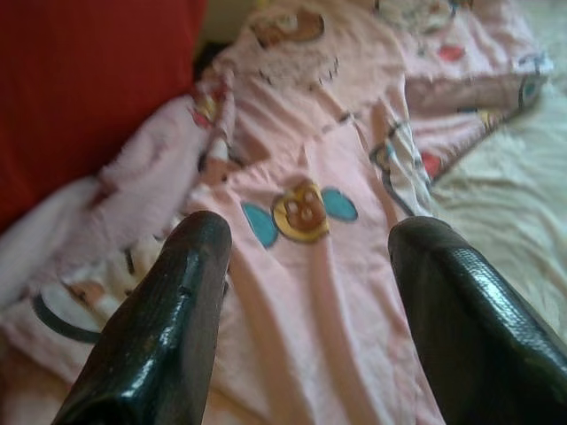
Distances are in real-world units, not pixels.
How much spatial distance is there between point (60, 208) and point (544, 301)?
562 millimetres

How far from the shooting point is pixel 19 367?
0.914ft

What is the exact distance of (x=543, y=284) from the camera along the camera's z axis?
410 millimetres

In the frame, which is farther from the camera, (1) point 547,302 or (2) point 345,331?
(1) point 547,302

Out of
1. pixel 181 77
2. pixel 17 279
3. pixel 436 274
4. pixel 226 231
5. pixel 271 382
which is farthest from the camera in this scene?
pixel 181 77

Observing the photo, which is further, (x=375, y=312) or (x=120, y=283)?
(x=375, y=312)

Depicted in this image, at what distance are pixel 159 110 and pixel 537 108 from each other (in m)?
0.675

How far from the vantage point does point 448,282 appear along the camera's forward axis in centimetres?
6.8

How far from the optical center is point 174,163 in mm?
444

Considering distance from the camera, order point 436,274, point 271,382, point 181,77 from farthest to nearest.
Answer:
point 181,77 > point 271,382 > point 436,274

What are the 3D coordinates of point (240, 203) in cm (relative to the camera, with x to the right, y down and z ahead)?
(-4.3, -0.8, 36.4)

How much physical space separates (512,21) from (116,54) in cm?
86.6

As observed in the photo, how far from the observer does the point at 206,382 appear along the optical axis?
7.7cm

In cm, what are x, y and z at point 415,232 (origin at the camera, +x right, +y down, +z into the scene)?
(3.4, 0.5, 9.0)

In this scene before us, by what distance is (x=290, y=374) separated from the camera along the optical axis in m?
0.290

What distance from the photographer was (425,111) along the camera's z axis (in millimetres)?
584

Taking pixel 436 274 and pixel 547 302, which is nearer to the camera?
pixel 436 274

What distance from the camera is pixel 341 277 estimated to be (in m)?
0.359

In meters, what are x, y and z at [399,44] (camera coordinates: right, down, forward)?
(0.251, -0.356, 0.756)

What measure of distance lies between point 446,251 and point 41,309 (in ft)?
1.043

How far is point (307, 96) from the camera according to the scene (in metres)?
0.626

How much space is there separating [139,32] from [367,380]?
1.435ft

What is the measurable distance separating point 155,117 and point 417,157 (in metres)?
0.374
